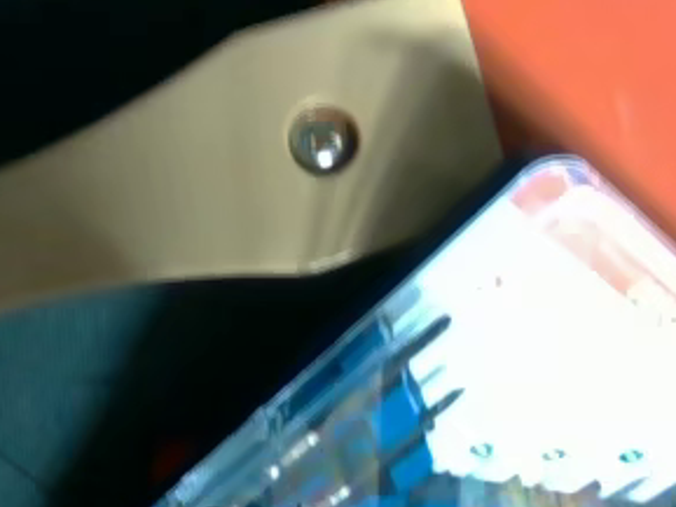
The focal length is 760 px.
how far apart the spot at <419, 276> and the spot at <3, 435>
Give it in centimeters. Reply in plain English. The spot at <419, 276> and the spot at <3, 435> sit about 8.9 centimeters from each other.
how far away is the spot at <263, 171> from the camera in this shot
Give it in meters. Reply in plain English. Seen from the camera, the spot at <263, 171> lies at a depth of 0.103 meters.
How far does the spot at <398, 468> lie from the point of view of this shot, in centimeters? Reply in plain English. From where the picture was taken, the spot at <398, 468> is about 11.5 centimeters away.
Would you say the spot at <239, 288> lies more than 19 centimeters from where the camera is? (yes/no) No.
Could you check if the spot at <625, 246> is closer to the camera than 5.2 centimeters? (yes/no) No.
